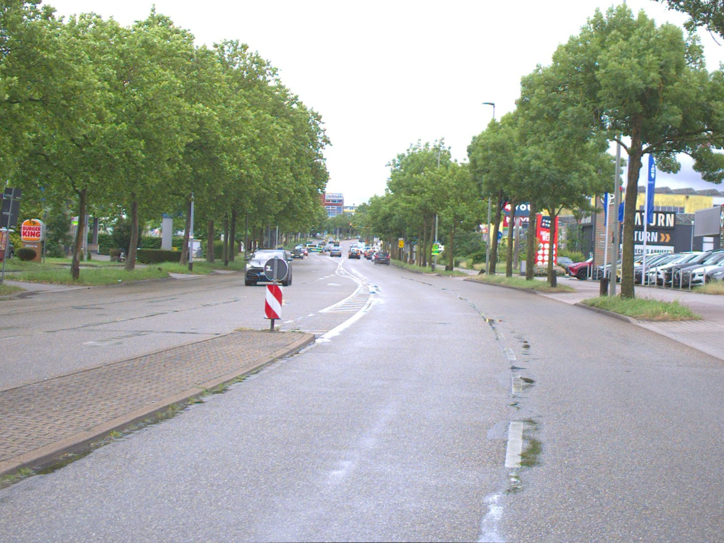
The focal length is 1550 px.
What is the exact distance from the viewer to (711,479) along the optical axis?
1066 cm

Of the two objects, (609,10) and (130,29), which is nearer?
(609,10)

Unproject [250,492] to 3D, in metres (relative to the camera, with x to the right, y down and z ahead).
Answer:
(-0.70, 1.37, 9.74)

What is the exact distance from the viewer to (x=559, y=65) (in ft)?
139

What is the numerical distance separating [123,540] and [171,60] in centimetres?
5699

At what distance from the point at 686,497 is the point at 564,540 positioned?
1836 mm

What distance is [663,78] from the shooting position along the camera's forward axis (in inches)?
1546

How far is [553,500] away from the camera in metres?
9.76

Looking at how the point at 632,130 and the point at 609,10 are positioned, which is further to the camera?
the point at 632,130

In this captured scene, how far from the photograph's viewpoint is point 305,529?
837cm

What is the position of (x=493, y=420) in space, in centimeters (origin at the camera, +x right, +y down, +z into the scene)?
(121, 135, 1418)

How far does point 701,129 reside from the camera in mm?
43185

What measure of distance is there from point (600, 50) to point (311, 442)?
30.6 metres

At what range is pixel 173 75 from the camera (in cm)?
6132

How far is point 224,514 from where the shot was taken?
29.1 feet

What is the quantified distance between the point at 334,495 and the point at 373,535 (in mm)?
1374

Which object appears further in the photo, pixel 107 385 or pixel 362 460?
pixel 107 385

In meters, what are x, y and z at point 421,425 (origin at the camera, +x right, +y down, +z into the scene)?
(0.53, 1.34, 13.64)

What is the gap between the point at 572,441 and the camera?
12.8m

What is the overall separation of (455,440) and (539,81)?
3026cm

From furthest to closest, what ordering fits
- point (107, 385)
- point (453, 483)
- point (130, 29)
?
1. point (130, 29)
2. point (107, 385)
3. point (453, 483)

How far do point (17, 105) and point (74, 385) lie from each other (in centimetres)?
3734

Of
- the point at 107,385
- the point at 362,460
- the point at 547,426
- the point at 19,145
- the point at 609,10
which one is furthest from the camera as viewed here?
the point at 19,145
